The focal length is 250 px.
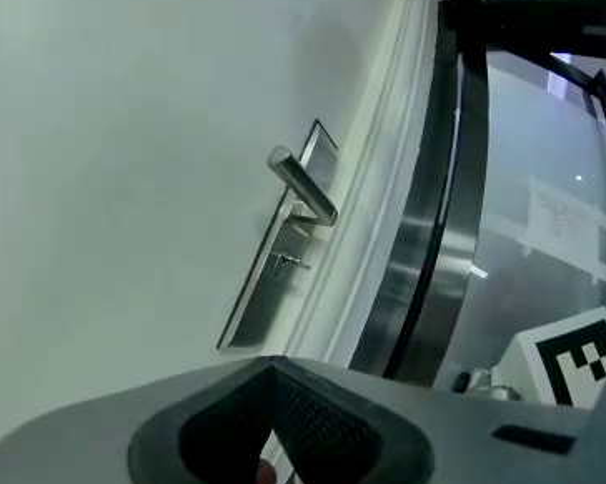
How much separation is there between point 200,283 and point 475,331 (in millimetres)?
660

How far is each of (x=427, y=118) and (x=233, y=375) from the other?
2.819 feet

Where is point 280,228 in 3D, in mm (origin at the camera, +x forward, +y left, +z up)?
(310, 28, 17)

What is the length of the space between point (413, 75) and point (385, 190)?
1.063 feet

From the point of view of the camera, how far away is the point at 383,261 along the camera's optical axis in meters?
0.582

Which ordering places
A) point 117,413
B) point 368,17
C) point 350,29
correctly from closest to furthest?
point 117,413
point 350,29
point 368,17

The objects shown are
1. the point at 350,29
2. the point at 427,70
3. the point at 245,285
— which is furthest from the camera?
the point at 427,70

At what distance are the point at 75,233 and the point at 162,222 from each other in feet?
0.239

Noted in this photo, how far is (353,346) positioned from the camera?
54.5 cm

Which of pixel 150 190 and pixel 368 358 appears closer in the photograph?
pixel 150 190

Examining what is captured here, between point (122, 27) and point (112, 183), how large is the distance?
13.0 cm

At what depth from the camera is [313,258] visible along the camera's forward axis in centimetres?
36.3

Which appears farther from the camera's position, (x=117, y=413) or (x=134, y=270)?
(x=134, y=270)

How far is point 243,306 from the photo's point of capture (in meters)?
0.288

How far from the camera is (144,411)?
2.31 inches

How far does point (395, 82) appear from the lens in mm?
464

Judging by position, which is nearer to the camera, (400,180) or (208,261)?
(208,261)

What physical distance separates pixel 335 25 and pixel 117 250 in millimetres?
450

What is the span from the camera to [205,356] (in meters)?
0.262

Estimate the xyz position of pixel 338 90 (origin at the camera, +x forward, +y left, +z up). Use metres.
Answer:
(0.372, -0.063, 0.243)

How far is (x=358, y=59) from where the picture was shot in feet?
1.338

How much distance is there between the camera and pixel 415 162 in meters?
0.665

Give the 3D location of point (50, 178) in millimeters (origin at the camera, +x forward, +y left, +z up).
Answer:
(120, 173, 45)
